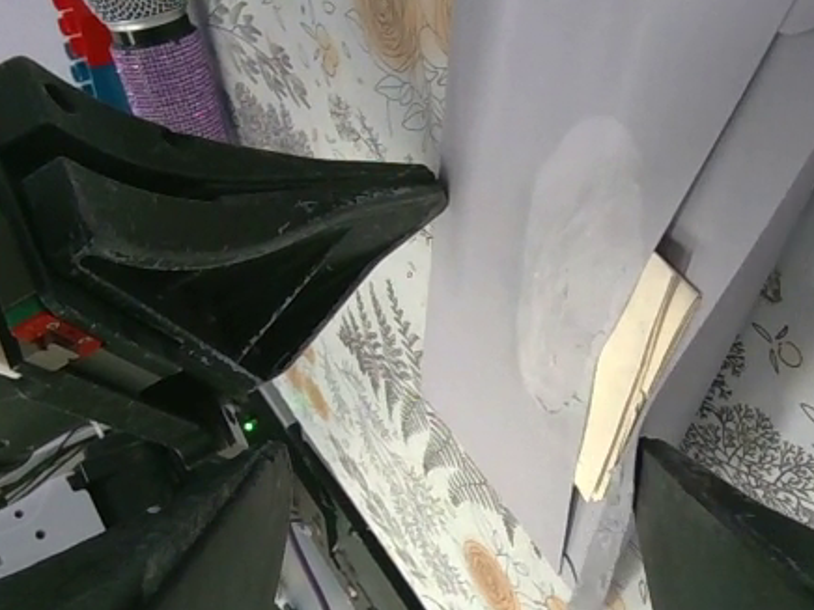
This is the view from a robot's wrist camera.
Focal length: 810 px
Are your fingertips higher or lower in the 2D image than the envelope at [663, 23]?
lower
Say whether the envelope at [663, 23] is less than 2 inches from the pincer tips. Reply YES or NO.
NO
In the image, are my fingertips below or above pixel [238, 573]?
above
